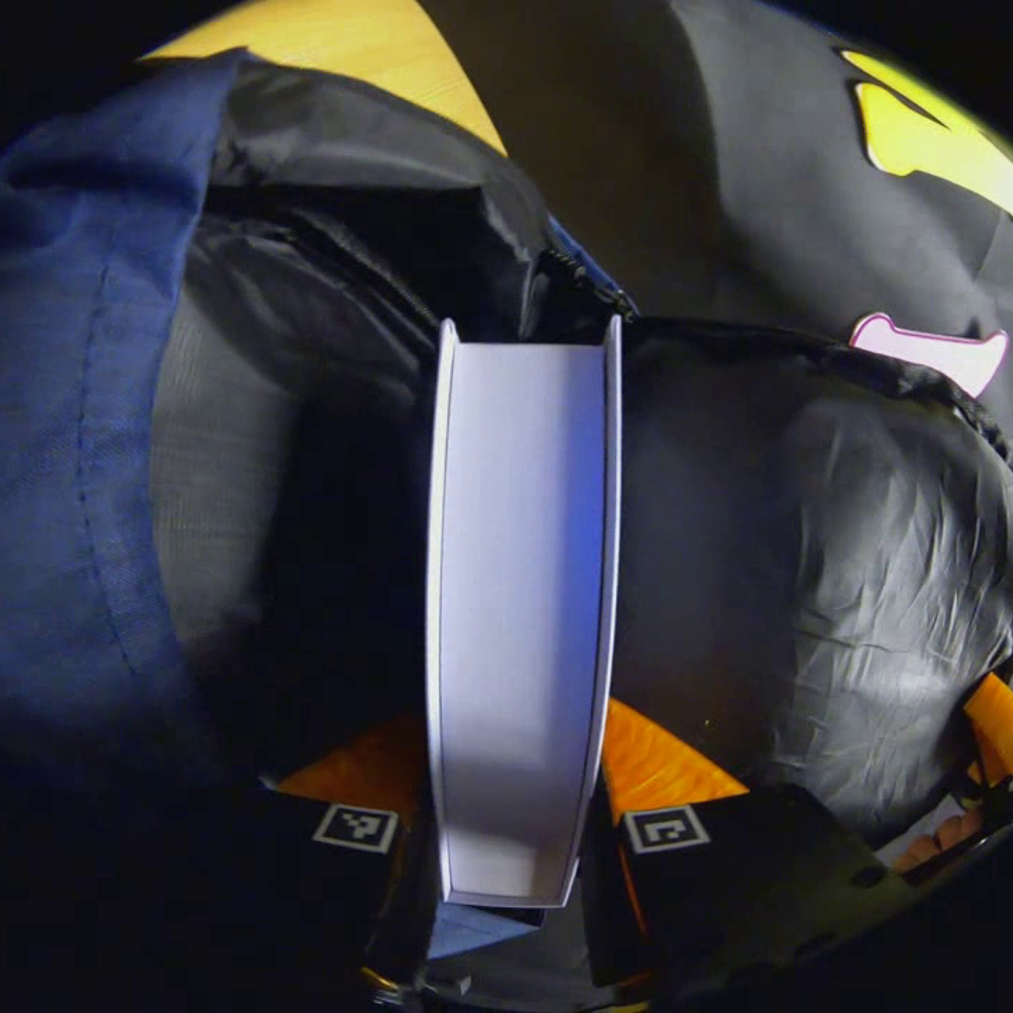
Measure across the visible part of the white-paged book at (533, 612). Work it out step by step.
Real size ≈ 3.8 cm
Edges: (427, 610), (616, 614)
Apparent size = √((616 − 427)² + (614 − 610)²) = 189 px
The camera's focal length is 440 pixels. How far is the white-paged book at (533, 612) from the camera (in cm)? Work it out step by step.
Distance = focal length × real size ÷ apparent size = 440 × 3.8 ÷ 189 = 8.8 cm
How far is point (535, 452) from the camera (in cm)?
8.7
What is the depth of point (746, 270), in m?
0.359
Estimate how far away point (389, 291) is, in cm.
12.0
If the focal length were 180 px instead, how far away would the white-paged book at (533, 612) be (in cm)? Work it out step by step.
Distance = focal length × real size ÷ apparent size = 180 × 3.8 ÷ 189 = 3.6 cm
